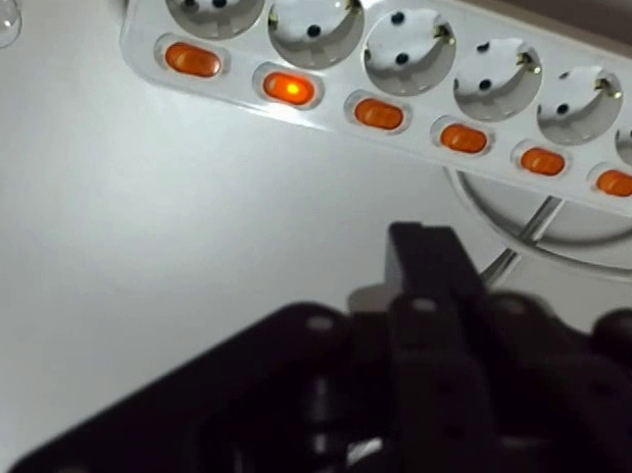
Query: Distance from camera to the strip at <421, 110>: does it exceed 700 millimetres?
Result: No
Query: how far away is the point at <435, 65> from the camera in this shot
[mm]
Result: 320 millimetres
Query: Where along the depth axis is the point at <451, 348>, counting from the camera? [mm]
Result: 113 millimetres
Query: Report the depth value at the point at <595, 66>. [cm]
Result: 32.7 centimetres
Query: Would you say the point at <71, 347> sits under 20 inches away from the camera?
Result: Yes
